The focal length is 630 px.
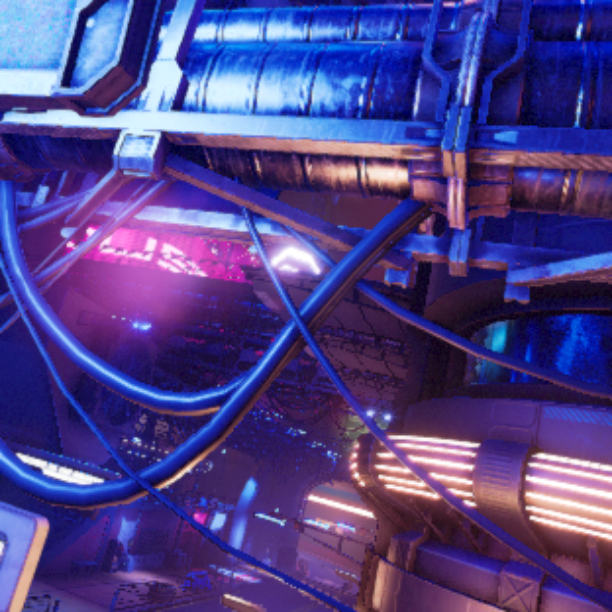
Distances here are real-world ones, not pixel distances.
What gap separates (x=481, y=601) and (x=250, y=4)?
8.79 m

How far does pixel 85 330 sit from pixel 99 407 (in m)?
3.15

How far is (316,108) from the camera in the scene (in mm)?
5105

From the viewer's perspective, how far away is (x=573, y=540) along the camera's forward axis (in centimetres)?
740

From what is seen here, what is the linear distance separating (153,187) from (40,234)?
24.2 meters

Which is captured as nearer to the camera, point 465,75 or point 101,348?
point 465,75

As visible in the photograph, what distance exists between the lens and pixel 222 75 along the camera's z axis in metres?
5.36

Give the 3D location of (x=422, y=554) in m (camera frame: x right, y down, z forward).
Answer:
(1.53, 3.35, 9.10)

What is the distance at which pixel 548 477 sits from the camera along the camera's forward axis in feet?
23.7

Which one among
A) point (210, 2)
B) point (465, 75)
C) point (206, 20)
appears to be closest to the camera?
point (465, 75)

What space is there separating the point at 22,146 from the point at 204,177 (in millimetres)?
2421

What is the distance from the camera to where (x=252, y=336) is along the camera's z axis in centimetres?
3967

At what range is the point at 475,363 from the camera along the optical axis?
10.2 metres

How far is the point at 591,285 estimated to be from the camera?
8380 mm

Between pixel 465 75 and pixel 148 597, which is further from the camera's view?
pixel 148 597

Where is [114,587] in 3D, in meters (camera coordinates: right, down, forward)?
(-12.02, 17.21, 39.18)

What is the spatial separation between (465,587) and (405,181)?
5.53 meters

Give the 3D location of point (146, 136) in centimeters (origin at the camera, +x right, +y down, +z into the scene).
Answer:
(-134, -142, 501)

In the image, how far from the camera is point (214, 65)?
17.8 feet

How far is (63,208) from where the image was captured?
686cm

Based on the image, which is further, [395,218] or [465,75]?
[395,218]

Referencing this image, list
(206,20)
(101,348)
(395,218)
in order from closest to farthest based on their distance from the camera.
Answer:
(395,218)
(206,20)
(101,348)

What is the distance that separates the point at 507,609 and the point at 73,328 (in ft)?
66.5
